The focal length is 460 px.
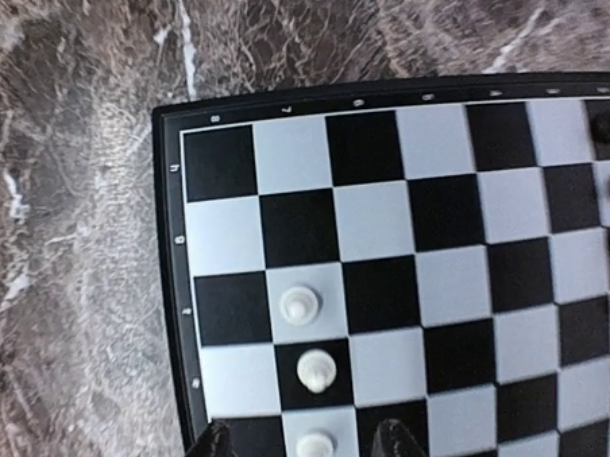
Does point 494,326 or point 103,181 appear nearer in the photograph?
point 494,326

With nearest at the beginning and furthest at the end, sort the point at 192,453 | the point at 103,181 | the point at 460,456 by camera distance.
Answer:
the point at 192,453 → the point at 460,456 → the point at 103,181

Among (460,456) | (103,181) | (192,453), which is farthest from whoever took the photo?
(103,181)

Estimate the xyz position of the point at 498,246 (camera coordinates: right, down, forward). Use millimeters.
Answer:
(84, 8, 190)

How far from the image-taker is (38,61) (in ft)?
0.72

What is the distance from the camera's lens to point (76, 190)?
21.4cm

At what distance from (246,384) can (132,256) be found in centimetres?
8.1

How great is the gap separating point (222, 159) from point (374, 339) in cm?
10.0

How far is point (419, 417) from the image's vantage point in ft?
0.61

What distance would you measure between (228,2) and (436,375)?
0.21 metres

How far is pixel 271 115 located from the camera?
0.20 m

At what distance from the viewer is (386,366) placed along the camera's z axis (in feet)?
0.62

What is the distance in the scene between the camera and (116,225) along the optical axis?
212mm

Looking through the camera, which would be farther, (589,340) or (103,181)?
(103,181)

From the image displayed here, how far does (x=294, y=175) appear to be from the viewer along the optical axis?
19.4cm

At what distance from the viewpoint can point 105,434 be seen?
0.678 feet

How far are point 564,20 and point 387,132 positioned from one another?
0.13 metres

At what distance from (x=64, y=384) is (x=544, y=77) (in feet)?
0.94

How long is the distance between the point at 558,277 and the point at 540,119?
0.07m

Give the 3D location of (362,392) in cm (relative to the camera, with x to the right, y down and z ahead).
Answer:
(2.4, 7.0, 18.8)

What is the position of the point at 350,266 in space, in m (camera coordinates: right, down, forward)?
(0.019, 0.016, 0.191)

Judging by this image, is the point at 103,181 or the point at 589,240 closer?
the point at 589,240

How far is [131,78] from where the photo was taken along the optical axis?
0.22 metres
